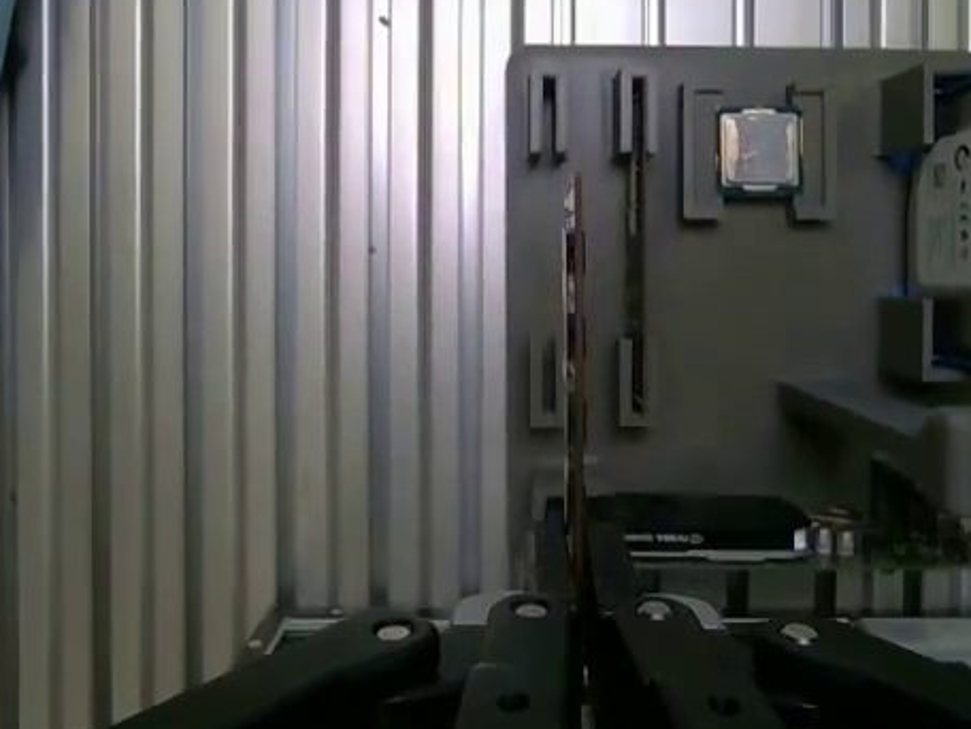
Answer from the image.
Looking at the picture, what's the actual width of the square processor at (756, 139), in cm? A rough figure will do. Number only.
3
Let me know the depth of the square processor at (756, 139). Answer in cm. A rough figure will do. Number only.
35
